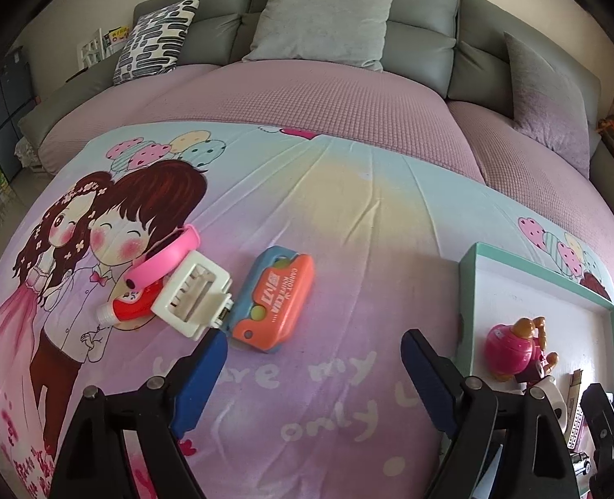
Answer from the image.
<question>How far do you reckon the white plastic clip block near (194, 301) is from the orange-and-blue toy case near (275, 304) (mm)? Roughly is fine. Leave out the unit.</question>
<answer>54</answer>
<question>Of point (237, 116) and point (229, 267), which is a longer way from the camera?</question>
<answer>point (237, 116)</answer>
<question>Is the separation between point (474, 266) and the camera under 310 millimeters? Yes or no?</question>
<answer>yes</answer>
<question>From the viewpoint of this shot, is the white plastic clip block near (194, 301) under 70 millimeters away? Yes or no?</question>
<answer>no</answer>
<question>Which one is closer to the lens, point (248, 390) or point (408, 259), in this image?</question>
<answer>point (248, 390)</answer>
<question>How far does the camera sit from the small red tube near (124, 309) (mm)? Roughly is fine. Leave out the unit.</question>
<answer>143</answer>
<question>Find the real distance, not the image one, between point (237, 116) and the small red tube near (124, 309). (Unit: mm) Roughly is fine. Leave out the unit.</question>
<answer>335</answer>
